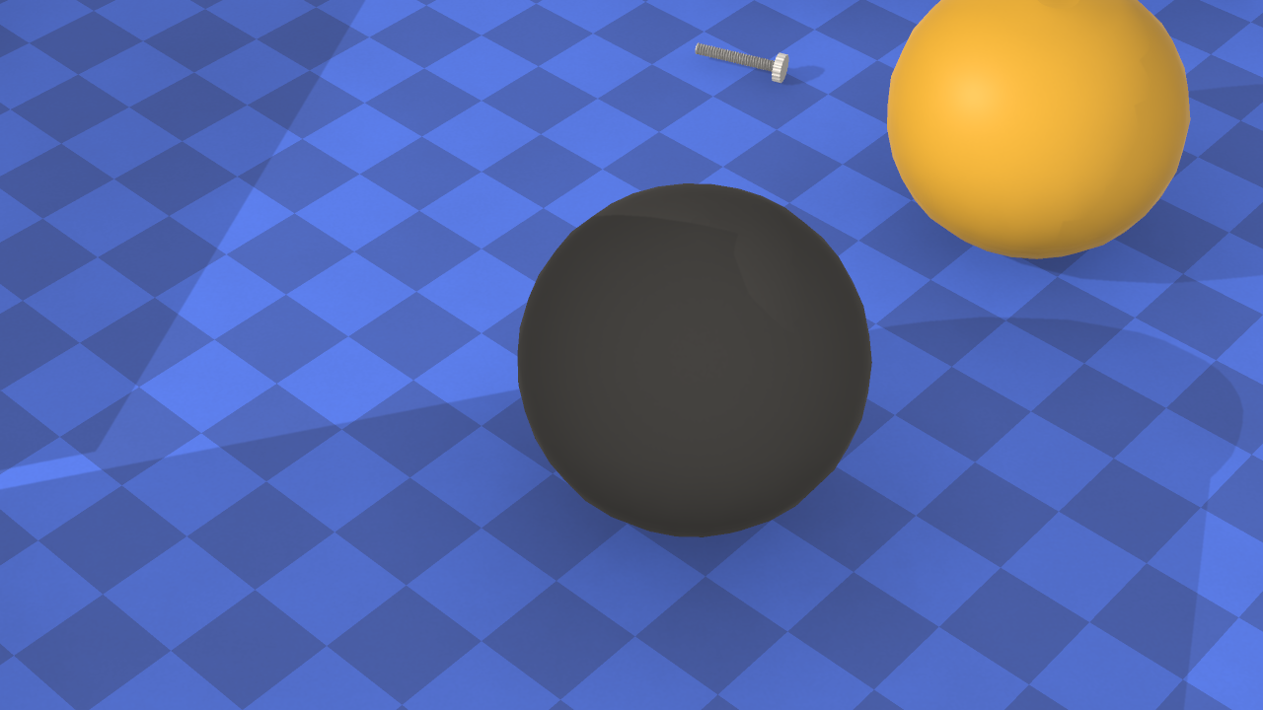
(1) Give your best guess for how wide the ball is. (Unit: centimetres) No need to be exact. Say it as you would aloud.
Solution: six centimetres
(2) What's the camera's distance to the ball, in centimetres? No need to be exact. Say it as you would aloud.
Solution: thirty-six centimetres
